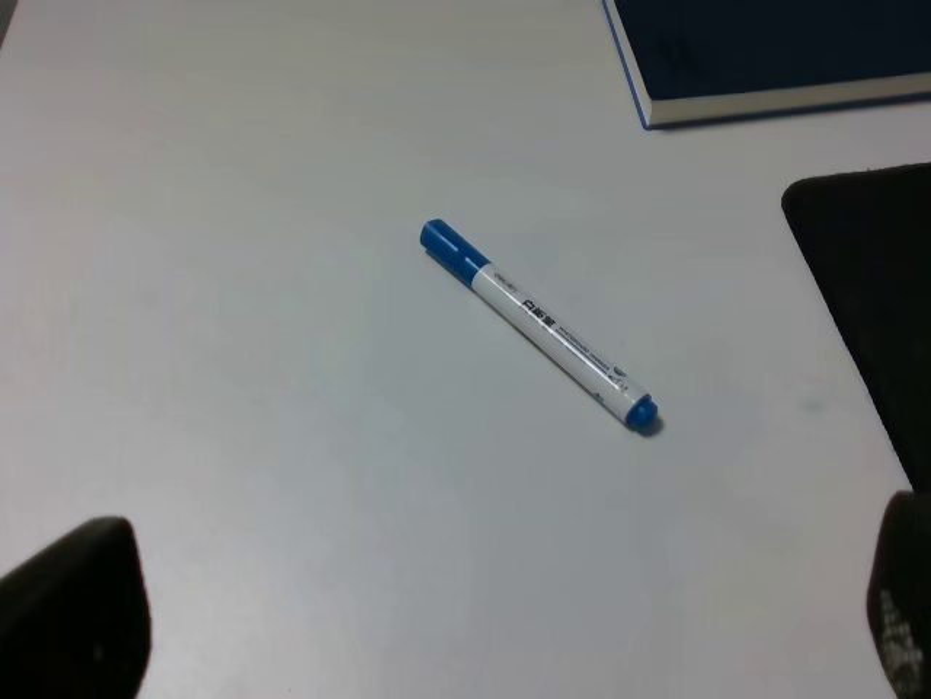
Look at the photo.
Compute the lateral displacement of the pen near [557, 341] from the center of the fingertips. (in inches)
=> 1.3 to the right
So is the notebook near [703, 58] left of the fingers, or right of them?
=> right
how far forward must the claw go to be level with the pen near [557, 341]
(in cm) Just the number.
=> 24.9
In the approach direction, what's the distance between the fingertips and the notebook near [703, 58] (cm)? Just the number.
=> 39.7
